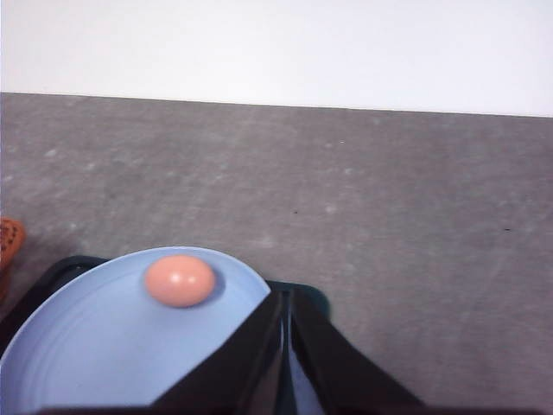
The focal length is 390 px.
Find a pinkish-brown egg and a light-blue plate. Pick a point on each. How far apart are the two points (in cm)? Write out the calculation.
Pinkish-brown egg: at (177, 280), depth ≈ 31.4 cm
Light-blue plate: at (100, 345), depth ≈ 30.8 cm
Offset in the image plane ≈ 7.7 cm
Depth offset = 31.4 - 30.8 = 0.6 cm
Total distance = √(offset in the image plane² + depth offset²) = √(7.7² + 0.6²) = 7.7 cm
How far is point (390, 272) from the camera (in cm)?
37.7
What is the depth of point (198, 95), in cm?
70.8
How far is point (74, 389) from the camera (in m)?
0.28
